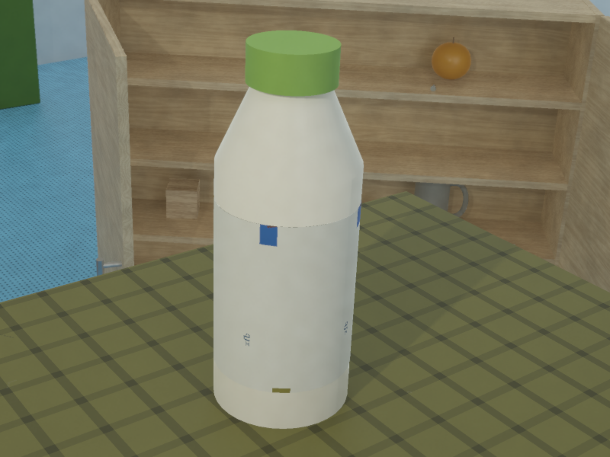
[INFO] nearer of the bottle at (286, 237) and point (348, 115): bottle at (286, 237)
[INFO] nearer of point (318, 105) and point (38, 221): point (318, 105)
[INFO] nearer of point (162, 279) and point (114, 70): point (162, 279)
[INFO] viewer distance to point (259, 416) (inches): 13.4
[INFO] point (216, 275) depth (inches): 13.2
